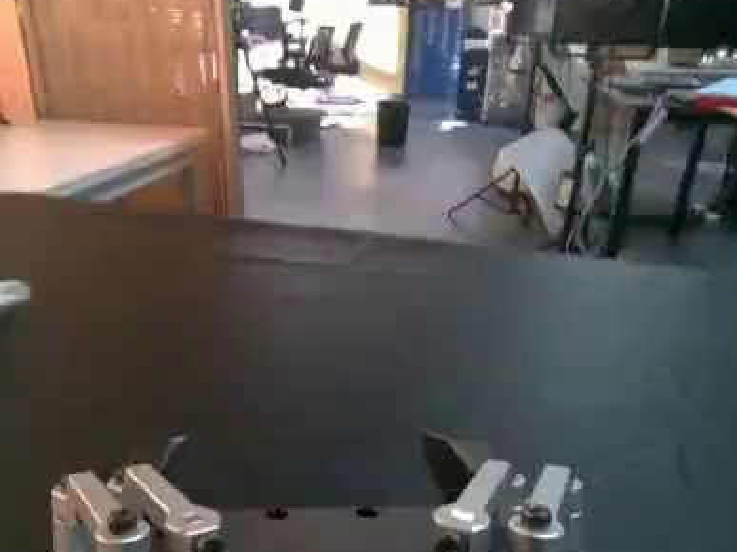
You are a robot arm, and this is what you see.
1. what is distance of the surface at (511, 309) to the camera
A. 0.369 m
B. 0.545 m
B. 0.545 m
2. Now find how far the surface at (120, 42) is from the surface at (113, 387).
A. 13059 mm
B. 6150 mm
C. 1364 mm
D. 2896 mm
C. 1364 mm
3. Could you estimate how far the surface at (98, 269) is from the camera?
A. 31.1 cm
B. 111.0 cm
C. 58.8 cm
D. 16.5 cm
C. 58.8 cm
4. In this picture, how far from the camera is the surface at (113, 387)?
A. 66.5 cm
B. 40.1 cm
B. 40.1 cm
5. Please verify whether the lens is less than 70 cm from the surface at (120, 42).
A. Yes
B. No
B. No
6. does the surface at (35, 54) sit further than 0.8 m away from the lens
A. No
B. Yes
B. Yes
